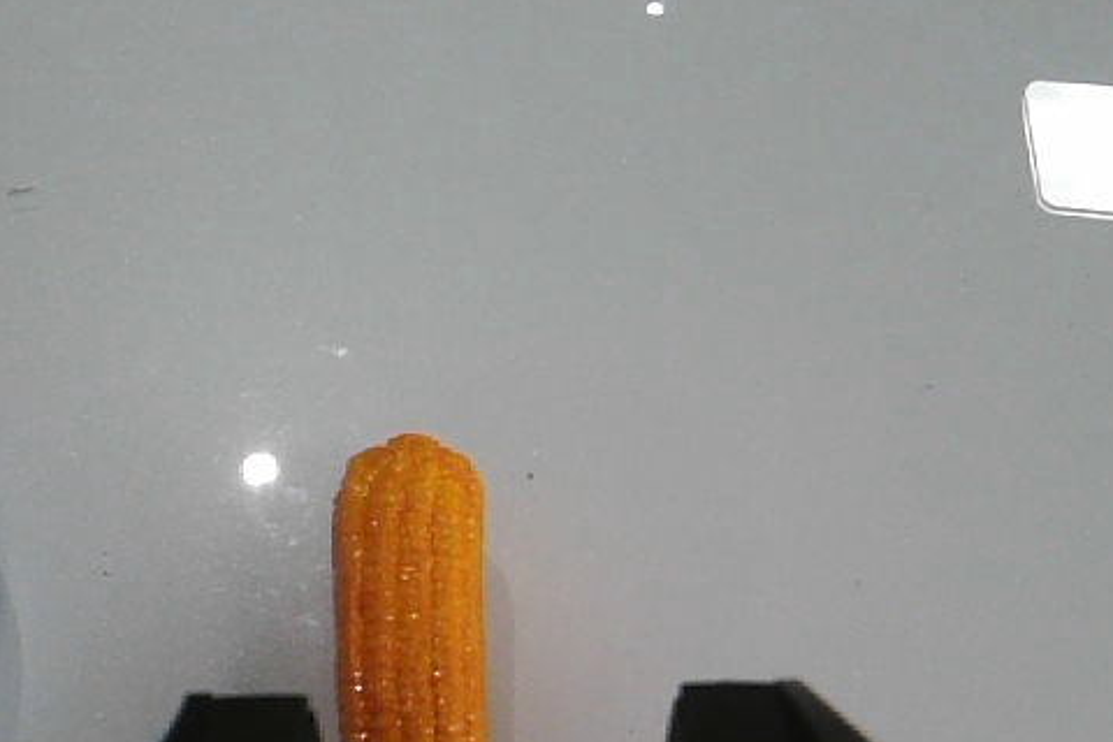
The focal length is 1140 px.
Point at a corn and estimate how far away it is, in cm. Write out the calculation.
Pixel: (409, 513)
Endpoints: (339, 679), (483, 676)
Apparent size = √((483 − 339)² + (679 − 676)²) = 144 px
Real size ≈ 3.9 cm
Depth = focal length × real size ÷ apparent size = 1140 × 3.9 ÷ 144 = 30.9 cm
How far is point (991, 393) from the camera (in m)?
0.400
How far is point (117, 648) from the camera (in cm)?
35.2
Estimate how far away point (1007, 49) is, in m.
0.492
